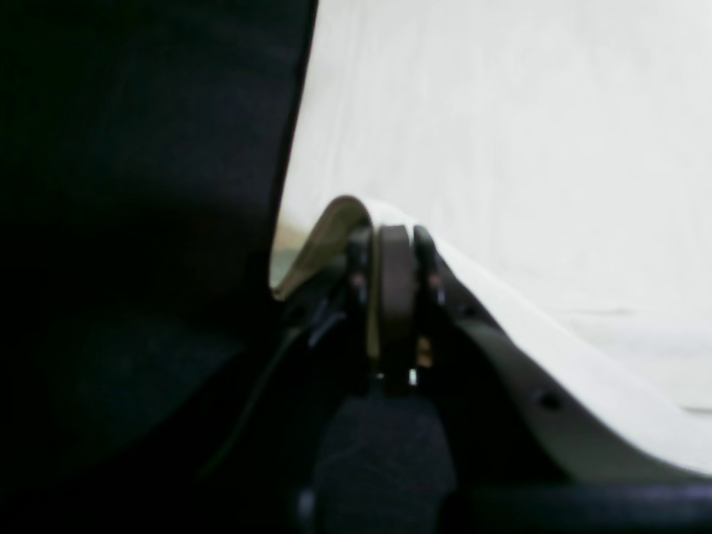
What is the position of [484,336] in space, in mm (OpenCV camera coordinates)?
(25, 13, 76)

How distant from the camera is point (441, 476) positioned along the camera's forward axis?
0.603ft

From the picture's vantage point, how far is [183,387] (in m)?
0.160

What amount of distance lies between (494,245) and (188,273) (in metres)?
0.143

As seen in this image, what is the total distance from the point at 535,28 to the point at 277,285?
0.663ft

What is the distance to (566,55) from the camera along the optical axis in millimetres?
225

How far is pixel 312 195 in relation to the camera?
0.179 meters

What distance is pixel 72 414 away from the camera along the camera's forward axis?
0.497ft

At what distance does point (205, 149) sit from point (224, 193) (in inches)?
0.76

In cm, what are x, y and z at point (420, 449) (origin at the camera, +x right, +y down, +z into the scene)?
(3.0, 8.4, 18.2)

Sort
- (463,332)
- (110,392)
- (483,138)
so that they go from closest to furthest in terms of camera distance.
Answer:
(463,332) < (110,392) < (483,138)

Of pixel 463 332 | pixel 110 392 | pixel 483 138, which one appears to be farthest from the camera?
pixel 483 138

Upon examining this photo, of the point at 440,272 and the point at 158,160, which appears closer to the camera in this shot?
the point at 440,272

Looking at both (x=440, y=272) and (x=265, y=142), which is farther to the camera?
(x=265, y=142)

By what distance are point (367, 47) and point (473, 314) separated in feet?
0.523

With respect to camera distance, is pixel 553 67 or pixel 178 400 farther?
pixel 553 67

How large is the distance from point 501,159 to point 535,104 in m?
0.041

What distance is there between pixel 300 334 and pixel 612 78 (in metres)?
0.260

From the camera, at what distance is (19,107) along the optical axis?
156 millimetres

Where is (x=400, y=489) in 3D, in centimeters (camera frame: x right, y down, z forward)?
(2.0, 10.0, 17.8)

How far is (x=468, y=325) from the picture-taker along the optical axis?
0.261ft

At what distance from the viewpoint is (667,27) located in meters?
0.250

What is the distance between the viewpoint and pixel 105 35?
16.6 centimetres
